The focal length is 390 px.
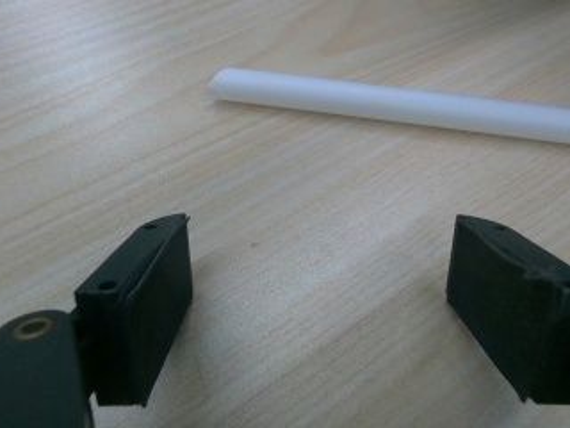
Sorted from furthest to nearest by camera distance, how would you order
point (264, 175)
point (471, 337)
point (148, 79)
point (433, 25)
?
1. point (433, 25)
2. point (148, 79)
3. point (264, 175)
4. point (471, 337)

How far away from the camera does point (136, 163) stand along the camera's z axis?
128mm

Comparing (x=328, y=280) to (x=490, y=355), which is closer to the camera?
(x=490, y=355)

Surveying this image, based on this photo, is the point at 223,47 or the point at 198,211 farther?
the point at 223,47

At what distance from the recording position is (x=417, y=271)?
11.2 cm

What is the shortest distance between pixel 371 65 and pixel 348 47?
0.54 inches

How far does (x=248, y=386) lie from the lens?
9.5cm

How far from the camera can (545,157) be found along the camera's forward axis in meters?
0.135

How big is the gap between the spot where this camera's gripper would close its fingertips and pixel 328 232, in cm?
0.5

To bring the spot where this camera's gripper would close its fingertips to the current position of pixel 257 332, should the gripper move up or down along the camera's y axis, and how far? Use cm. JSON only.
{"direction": "down", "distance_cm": 2.4}

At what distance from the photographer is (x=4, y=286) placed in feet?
0.347

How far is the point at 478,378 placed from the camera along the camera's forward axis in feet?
0.320

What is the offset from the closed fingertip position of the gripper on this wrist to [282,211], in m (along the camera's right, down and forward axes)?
(-0.013, -0.008, 0.008)

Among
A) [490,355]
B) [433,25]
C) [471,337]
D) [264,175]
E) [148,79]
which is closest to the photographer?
[490,355]

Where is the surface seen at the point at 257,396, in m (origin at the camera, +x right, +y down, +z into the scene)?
(-0.007, 0.045, 0.094)

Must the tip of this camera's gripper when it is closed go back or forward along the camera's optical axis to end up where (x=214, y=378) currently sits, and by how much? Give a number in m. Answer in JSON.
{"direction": "back", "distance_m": 0.017}

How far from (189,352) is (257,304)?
0.021 m

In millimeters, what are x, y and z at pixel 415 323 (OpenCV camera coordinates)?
(36, 30, 104)

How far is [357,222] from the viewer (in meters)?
0.120

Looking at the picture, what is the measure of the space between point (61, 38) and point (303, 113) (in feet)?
0.343

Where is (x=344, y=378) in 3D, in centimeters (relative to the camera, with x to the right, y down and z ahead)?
(1.5, 4.1, 9.7)

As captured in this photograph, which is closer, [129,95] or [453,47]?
[129,95]

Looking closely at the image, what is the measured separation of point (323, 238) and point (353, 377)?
40 millimetres

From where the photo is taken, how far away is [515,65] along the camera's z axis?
160 mm

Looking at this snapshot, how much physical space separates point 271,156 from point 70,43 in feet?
0.323

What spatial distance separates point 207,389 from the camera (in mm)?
95
